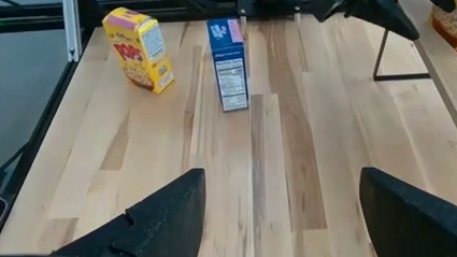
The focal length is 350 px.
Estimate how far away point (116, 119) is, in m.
0.546
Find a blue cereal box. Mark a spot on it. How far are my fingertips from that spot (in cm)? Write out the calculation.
Where the fingertips would meet: pixel (287, 181), depth: about 10.9 cm
Blue cereal box: pixel (227, 44), depth: about 45.8 cm
Ahead = object depth - fingertip depth = 45.8 - 10.9 = 34.9 cm
Right of the fingertips: about -4.5 cm
Down from the fingertips: about -11.9 cm
Total distance = sqrt(ahead^2 + right^2 + down^2) = sqrt(34.9^2 + (-4.5)^2 + (-11.9)^2) = 37.1 cm
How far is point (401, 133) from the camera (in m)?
0.501
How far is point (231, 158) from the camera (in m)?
0.488
